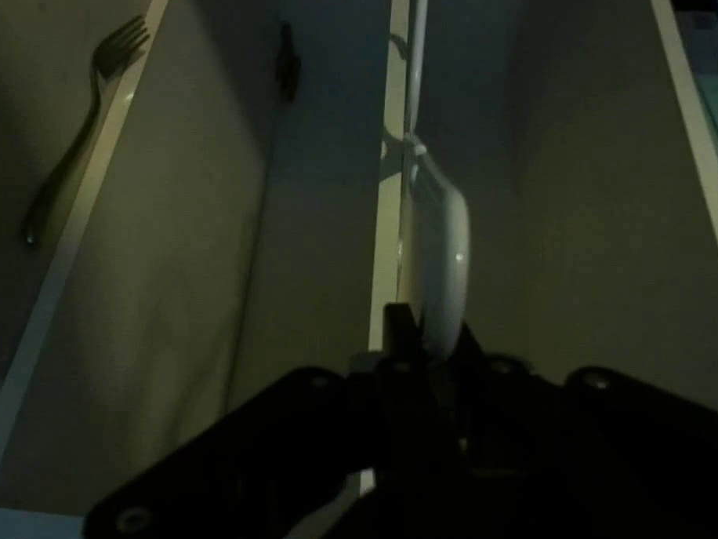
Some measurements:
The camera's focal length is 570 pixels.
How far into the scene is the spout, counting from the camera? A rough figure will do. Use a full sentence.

I can't find the spout in this picture.

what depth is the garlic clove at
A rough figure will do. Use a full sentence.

This image doesn't seem to have a garlic clove in it.

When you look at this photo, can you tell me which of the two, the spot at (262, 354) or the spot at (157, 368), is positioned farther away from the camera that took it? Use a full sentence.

Of the spot at (262, 354) and the spot at (157, 368), the one sitting further away is the spot at (262, 354).

